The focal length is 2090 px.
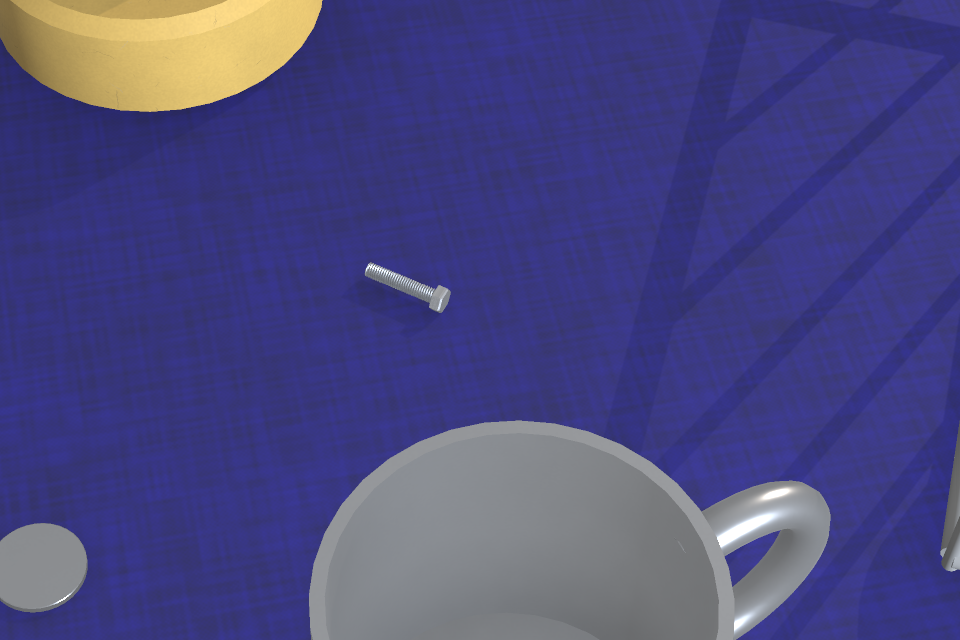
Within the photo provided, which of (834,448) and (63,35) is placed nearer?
(834,448)

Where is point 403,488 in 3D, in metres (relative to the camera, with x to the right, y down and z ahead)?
(-0.015, 0.034, 0.418)

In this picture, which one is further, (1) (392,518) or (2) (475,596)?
(2) (475,596)

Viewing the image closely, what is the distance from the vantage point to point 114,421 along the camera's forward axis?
1.672 feet

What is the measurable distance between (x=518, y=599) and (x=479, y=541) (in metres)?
0.03

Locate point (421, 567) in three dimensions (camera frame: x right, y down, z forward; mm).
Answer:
(-13, 53, 449)

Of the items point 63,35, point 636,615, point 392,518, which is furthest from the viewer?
point 63,35

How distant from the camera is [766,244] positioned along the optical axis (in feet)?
1.80

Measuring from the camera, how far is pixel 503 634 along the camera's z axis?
0.47m

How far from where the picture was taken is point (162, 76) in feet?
1.82

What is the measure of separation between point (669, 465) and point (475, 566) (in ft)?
0.23

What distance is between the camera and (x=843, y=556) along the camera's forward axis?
49.2 centimetres

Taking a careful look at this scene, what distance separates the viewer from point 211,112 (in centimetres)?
57.0

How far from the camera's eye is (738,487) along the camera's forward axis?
50.3 cm

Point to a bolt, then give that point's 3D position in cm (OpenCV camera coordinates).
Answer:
(410, 286), at (-1.8, -0.9, 53.1)

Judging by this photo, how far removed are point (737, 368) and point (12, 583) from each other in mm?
184

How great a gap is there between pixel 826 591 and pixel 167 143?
21.3 cm

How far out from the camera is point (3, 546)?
1.594 feet
